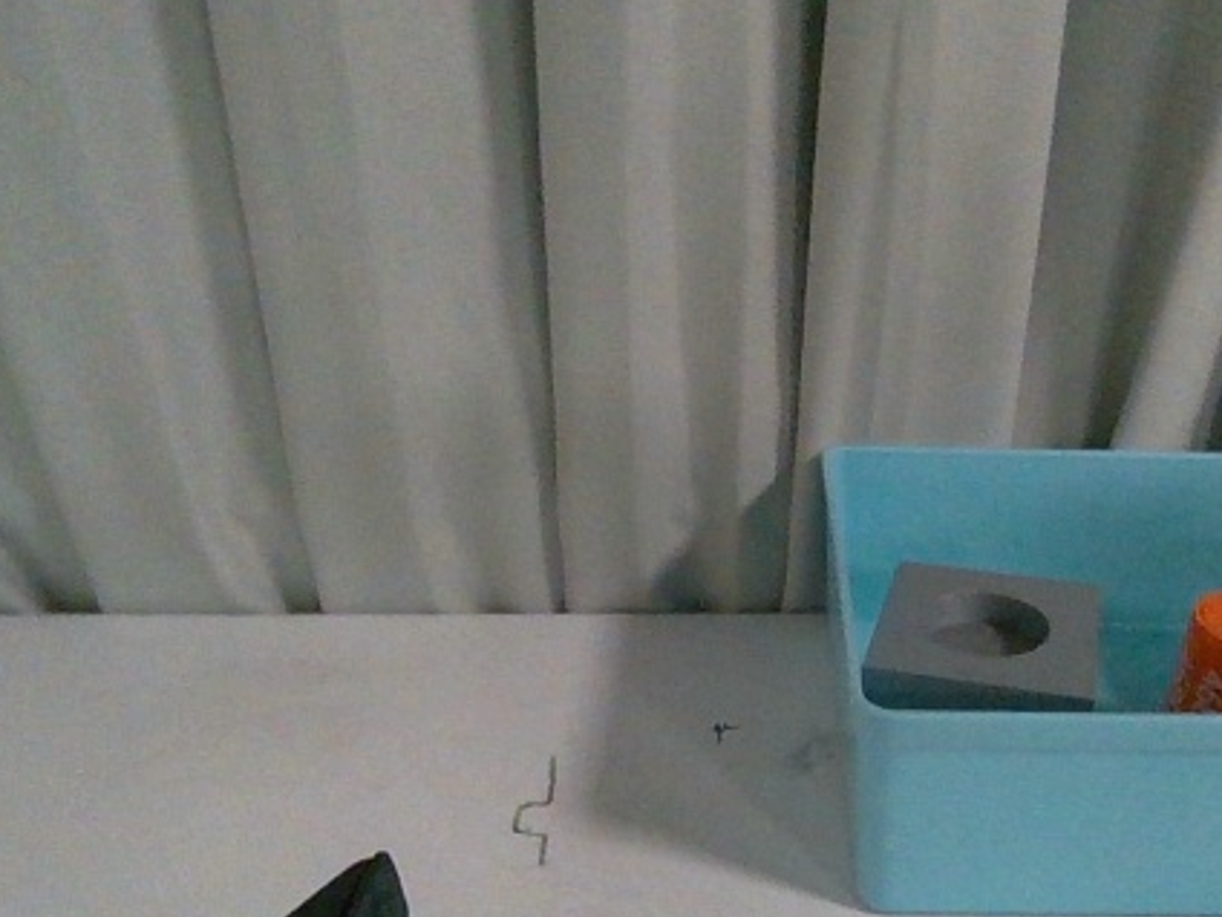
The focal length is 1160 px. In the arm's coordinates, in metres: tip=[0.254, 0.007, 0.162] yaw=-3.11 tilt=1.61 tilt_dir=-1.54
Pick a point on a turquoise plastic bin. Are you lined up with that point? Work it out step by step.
Turquoise plastic bin: pixel (1125, 805)
Spot straight below the gripper: below the image
Offset right in the image ≈ 0.138 m
Offset up in the image ≈ 0.259 m
Image right, in the arm's axes = (cos(yaw), sin(yaw)) = (cos(-3.11), sin(-3.11)) = (-1.000, -0.032)
Image up, in the arm's axes = (-sin(yaw), cos(yaw)) = (0.032, -1.000)
Move = offset right × image right + offset up × image up = 0.138 × (-1.000, -0.032) + 0.259 × (0.032, -1.000) = (-0.130, -0.263) m
Target = tip + move = (0.254, 0.007) + (-0.130, -0.263) = (0.124, -0.256) m
Length of the move = √((-0.130)² + (-0.263)²) = 0.293 m
Lined up (within 0.02 m)? 0.293 ≥ 0.02, so no
